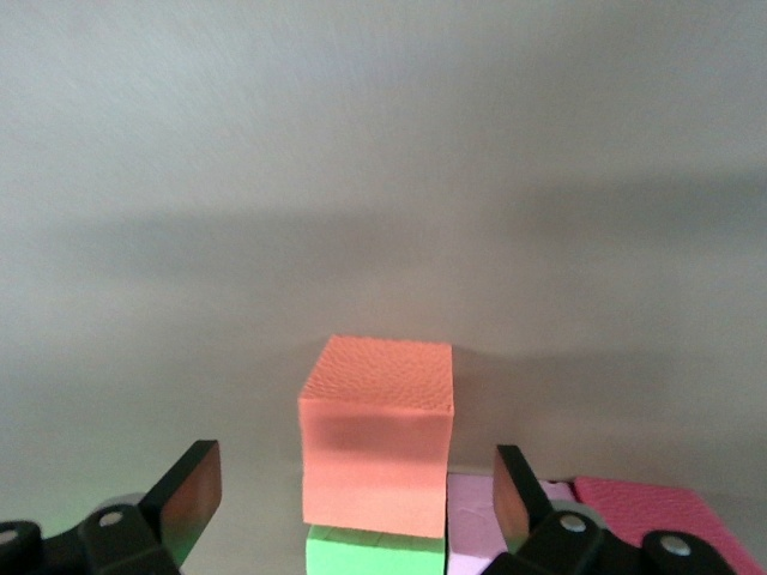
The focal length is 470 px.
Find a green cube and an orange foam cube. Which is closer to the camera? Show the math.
Green cube: at (374, 554), depth ≈ 19.6 cm
Orange foam cube: at (376, 433), depth ≈ 17.2 cm
Comparison: 17.2 < 19.6
Answer: orange foam cube
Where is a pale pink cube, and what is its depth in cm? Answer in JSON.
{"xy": [479, 515], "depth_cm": 21.8}
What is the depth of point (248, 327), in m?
0.23
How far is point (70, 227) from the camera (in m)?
0.23
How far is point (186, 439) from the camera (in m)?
0.26
